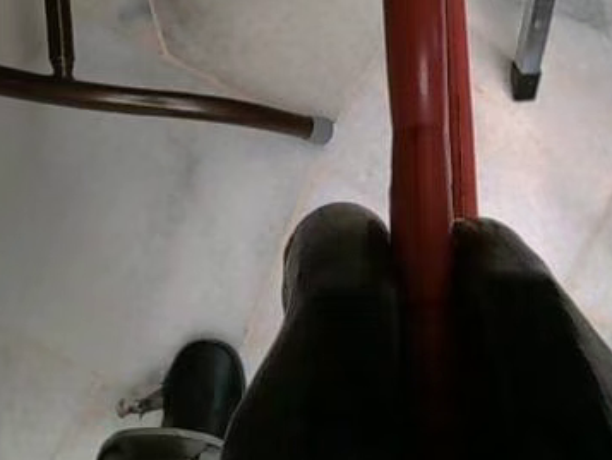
Q: Estimate depth: the dark tube at (x=54, y=86). Use centimetres.
A: Approximately 46.7 cm.
Q: How far is it from the dark tube at (x=54, y=86) over to pixel (x=24, y=211)? Use centimetres.
A: Approximately 19.7 cm.
Q: From the camera, how far is pixel (x=532, y=266)? Use centimetres.
A: Approximately 7.6 cm.
Q: Could you estimate how far pixel (x=144, y=393) is from the camera? Use centimetres.
A: Approximately 62.0 cm.
Q: How far apart, point to point, are pixel (x=216, y=318) and pixel (x=19, y=304)? Use centimetres.
A: Approximately 16.9 cm.
